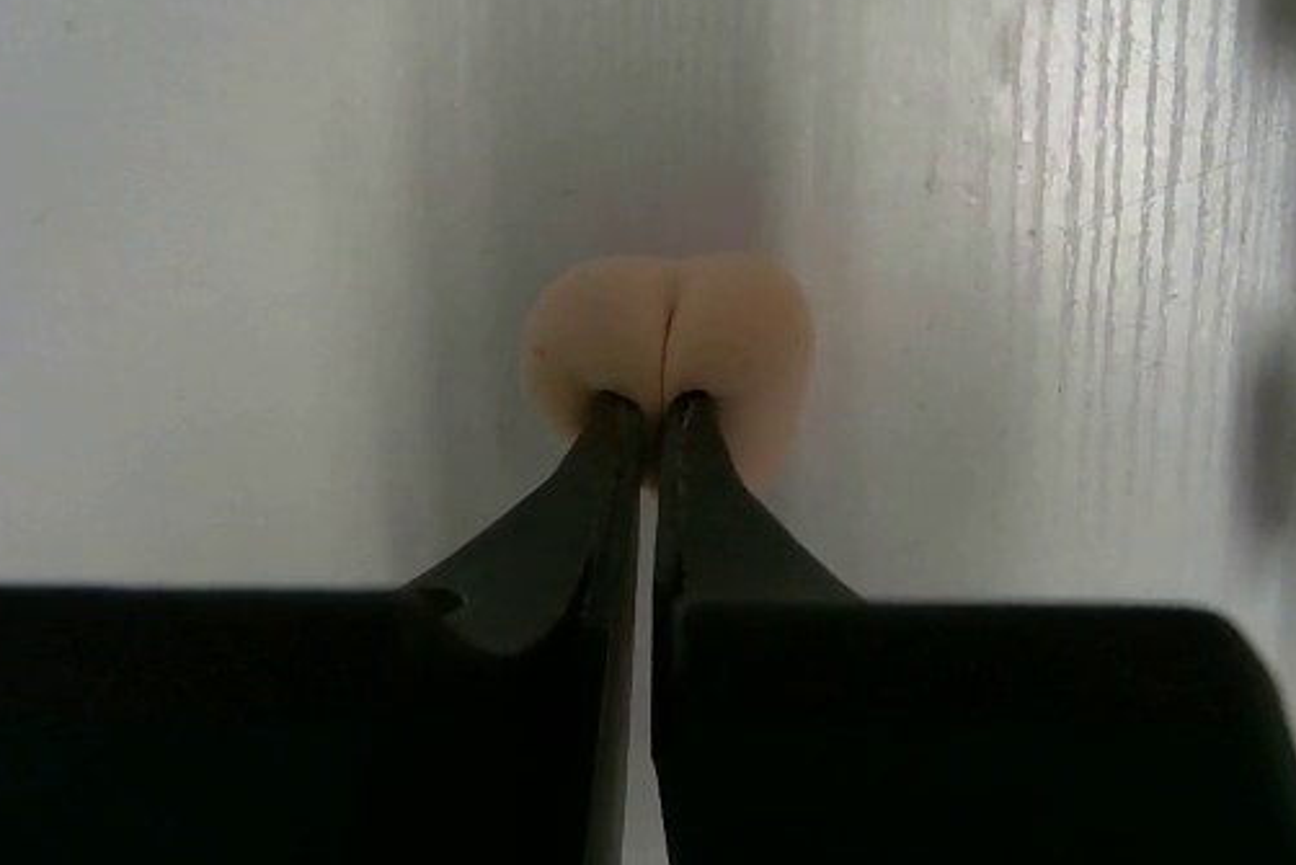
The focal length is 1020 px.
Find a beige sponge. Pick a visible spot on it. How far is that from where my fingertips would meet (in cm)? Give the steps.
Where the fingertips would meet: at (660, 417), depth ≈ 14.9 cm
Beige sponge: at (646, 329), depth ≈ 15.0 cm
Ahead = object depth − fingertip depth = 15.0 − 14.9 = 0.1 cm
Right of the fingertips ≈ -0.2 cm
Down from the fingertips ≈ -1.3 cm
Straight-line distance = √(ahead² + right² + down²) = √(0.1² + (-0.2)² + (-1.3)²) = 1.3 cm
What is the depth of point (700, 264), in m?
0.165
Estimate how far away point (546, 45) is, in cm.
17.4
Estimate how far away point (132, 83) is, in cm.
18.8
